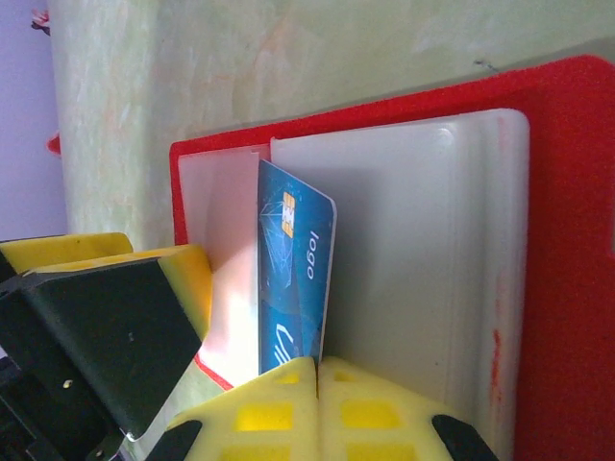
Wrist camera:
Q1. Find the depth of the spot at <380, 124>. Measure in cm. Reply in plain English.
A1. Roughly 8.9 cm from the viewpoint.

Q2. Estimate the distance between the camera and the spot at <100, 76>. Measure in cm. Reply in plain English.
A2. 29.3 cm from the camera.

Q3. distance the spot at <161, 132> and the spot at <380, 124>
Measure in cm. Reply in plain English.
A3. 15.0 cm or so.

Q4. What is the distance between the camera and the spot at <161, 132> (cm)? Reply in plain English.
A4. Close to 20.1 cm.

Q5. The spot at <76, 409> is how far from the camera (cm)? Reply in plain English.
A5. Maybe 11.0 cm.

